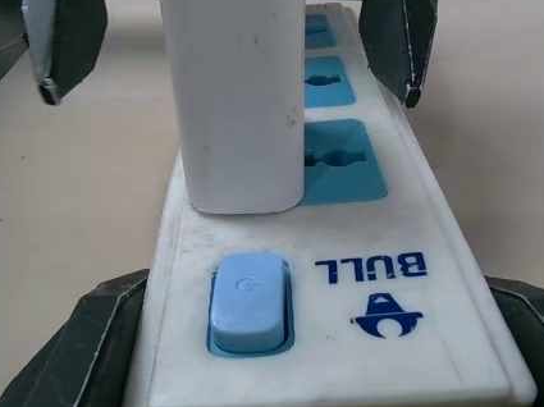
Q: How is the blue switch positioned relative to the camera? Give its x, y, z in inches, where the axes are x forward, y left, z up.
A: 2.9, 0.1, -0.3
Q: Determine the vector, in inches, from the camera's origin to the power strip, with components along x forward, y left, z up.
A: 2.6, -0.7, -0.7
